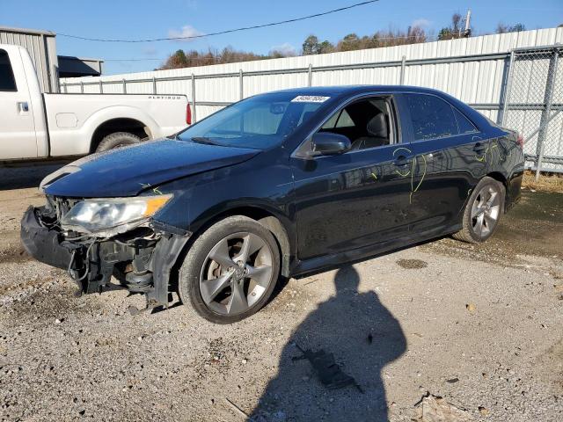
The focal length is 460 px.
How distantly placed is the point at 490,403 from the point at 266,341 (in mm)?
1377

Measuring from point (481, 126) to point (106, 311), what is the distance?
405 centimetres

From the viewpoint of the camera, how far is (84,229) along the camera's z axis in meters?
2.93

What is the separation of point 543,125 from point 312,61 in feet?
22.1

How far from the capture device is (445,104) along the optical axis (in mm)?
4598

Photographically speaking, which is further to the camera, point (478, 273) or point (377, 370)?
point (478, 273)

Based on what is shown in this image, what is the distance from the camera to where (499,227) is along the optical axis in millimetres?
5891

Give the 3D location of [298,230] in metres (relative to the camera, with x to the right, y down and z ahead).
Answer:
(0.13, 0.15, 3.43)

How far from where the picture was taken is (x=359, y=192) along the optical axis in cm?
371

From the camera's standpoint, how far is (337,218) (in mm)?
3625

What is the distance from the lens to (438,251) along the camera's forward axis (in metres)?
4.95

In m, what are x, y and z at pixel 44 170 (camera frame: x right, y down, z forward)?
(-5.03, -0.85, 9.73)

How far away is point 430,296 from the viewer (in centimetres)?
383

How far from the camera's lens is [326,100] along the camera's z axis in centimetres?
381

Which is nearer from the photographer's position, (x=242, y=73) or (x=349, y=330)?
(x=349, y=330)

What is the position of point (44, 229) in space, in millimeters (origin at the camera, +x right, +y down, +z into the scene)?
(-1644, 131, 3182)

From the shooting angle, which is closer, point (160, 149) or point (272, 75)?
point (160, 149)

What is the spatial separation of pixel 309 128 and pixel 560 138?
744 cm

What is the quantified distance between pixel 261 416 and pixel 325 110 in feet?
7.67

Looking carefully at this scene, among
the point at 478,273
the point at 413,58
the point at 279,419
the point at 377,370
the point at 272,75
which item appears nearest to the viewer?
the point at 279,419

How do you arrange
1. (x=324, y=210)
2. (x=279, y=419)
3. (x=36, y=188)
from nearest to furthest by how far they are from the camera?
(x=279, y=419), (x=324, y=210), (x=36, y=188)

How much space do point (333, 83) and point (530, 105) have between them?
15.2 ft

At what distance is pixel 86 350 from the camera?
294cm
